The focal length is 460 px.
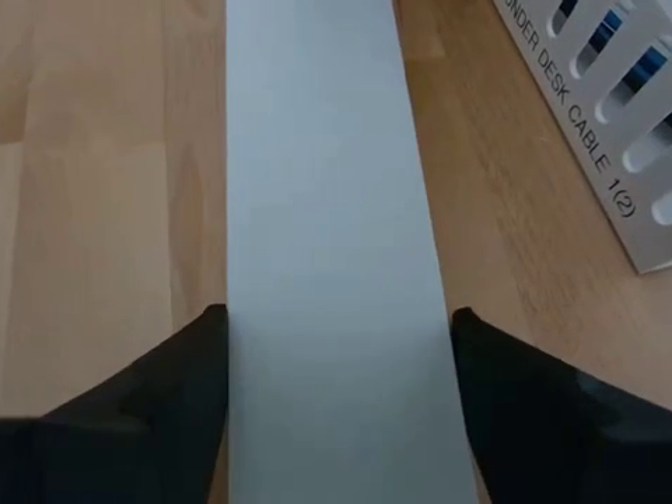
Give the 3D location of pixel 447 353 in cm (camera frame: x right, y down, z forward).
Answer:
(2.5, 2.3, 10.5)

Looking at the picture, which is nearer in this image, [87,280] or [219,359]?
[219,359]

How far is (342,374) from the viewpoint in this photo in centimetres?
10.2

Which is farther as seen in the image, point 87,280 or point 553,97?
point 553,97

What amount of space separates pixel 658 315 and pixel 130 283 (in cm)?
14.5

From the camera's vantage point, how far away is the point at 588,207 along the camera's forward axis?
0.468ft

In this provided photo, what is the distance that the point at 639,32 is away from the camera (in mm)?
126

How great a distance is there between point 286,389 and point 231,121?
72 millimetres

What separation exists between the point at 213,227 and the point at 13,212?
5.9 centimetres

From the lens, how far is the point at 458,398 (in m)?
0.099

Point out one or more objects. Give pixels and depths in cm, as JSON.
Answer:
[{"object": "flat white cover strip", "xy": [326, 210], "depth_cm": 11.5}]

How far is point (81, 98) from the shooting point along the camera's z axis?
136 millimetres

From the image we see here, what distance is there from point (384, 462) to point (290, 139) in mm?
81

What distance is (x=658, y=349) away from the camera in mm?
129

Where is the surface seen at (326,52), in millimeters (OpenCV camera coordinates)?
(-3, -57, 131)

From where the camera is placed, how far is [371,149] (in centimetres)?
12.1

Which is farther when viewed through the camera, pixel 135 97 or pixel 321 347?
pixel 135 97

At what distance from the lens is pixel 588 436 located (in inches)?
2.52
